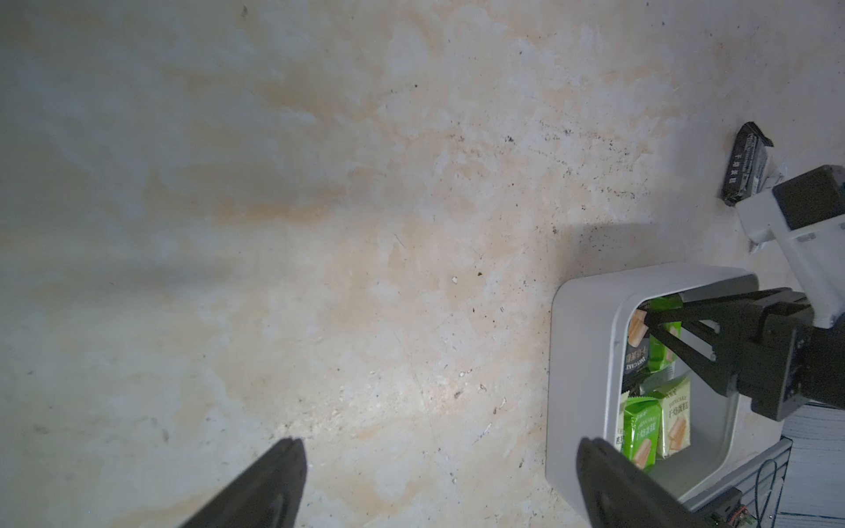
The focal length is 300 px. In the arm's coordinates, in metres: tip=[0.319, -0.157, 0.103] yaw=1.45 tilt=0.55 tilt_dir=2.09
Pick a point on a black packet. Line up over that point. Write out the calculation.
Black packet: pixel (743, 169)
Where the gripper would land: (360, 340)
Error right in the image ≈ 0.389 m
Error up in the image ≈ 0.115 m
Image right, in the arm's axes = (cos(yaw), sin(yaw)) = (cos(1.45), sin(1.45)) = (0.121, 0.993)
Image up, in the arm's axes = (-sin(yaw), cos(yaw)) = (-0.993, 0.121)
Move = error right · image right + error up · image up = 0.389 · (0.121, 0.993) + 0.115 · (-0.993, 0.121) = (-0.067, 0.400) m
Target = tip + move = (0.319, -0.157) + (-0.067, 0.400) = (0.252, 0.243) m
Length of the move = √((-0.067)² + 0.400²) = 0.406 m
Lined up to begin with (within 0.02 m)? 0.406 ≥ 0.02, so no
